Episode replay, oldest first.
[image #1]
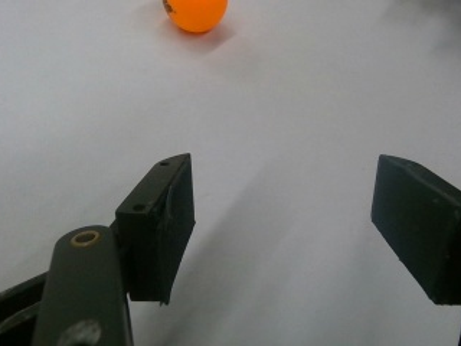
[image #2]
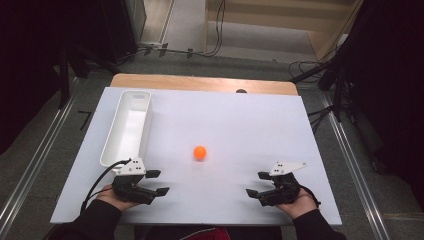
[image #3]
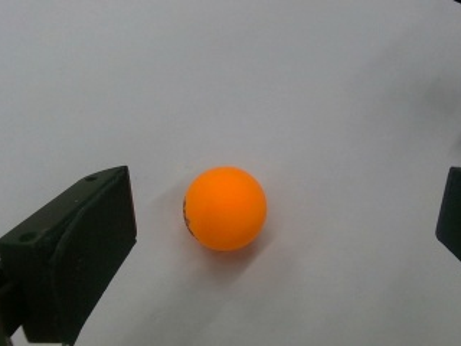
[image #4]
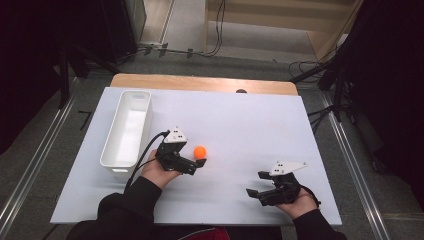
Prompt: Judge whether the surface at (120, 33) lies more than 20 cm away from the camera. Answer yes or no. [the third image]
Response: yes

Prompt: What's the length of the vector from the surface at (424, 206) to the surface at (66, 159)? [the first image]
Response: The surface at (424, 206) and the surface at (66, 159) sit about 14.7 cm from each other.

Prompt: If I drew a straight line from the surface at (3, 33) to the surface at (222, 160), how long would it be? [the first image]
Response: From the surface at (3, 33) to the surface at (222, 160) it is 14.7 cm.

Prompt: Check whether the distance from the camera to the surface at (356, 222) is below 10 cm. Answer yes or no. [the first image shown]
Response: no

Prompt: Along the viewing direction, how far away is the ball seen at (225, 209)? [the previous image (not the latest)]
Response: The ball seen at (225, 209) has a depth from the camera of 14.0 cm.

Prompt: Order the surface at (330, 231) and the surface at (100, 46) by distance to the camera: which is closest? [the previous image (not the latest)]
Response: Measured from the camera, the closer of the surface at (330, 231) and the surface at (100, 46) is the surface at (330, 231).

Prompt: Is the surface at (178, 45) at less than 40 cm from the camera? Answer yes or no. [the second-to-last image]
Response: yes

